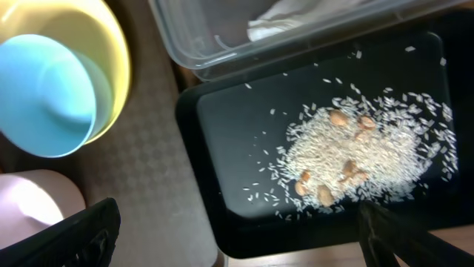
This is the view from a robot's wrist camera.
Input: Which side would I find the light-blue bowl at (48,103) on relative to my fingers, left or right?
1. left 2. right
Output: 1
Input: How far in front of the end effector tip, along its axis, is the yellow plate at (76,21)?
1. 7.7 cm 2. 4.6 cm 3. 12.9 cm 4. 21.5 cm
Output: 4
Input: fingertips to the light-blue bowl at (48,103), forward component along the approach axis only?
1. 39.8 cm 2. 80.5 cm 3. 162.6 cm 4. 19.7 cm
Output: 4
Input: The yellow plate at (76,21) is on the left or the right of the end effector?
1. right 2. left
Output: 2
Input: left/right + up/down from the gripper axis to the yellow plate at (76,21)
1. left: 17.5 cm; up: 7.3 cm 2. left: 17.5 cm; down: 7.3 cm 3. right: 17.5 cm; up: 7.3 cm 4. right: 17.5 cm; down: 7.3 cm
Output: 1
